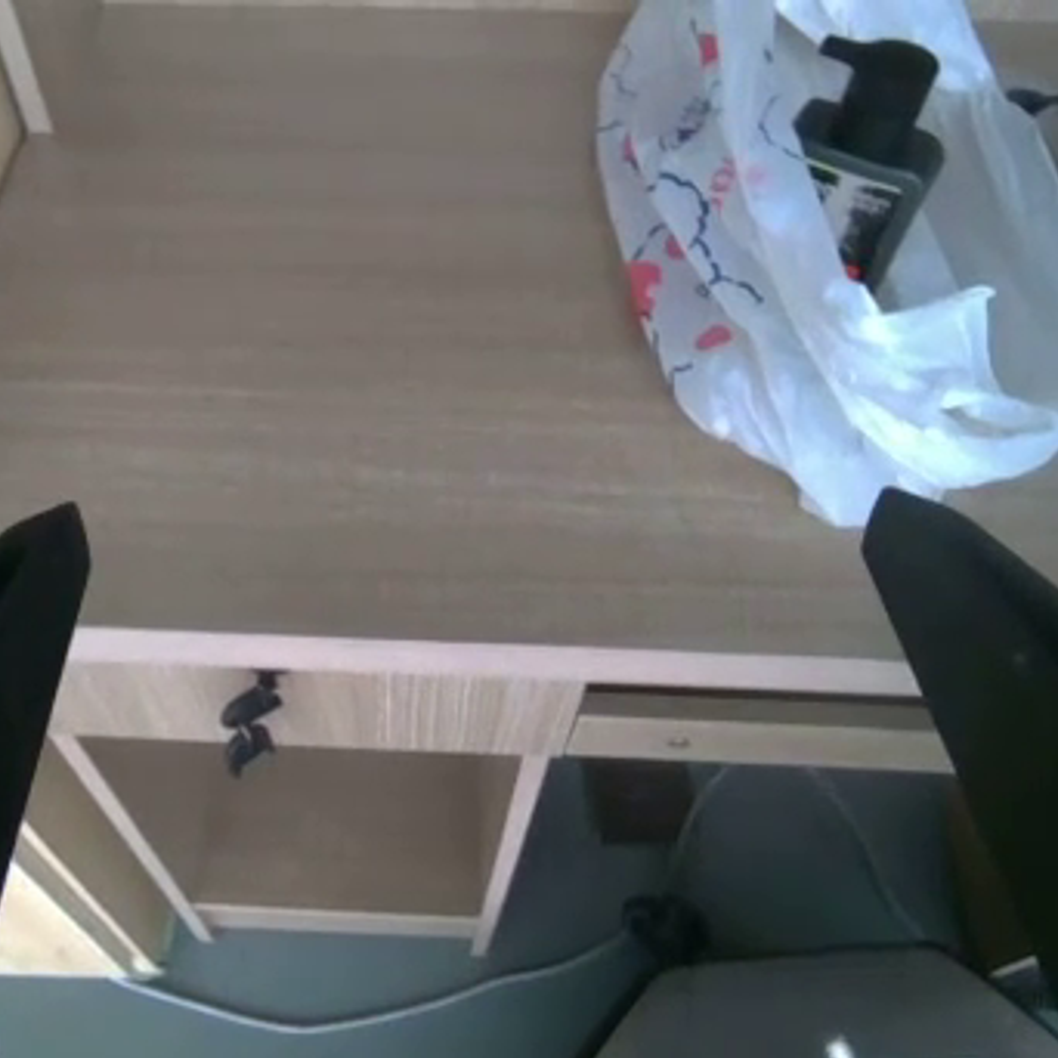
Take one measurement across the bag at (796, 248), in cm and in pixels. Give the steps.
Actual span ≈ 22.1 cm
Opposite edges: (632, 300), (1057, 167)
Span in pixels = √((1057 - 632)² + (300 - 167)²) = 445 px
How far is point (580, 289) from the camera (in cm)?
52.0
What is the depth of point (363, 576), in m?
0.42
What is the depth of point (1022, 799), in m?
0.10
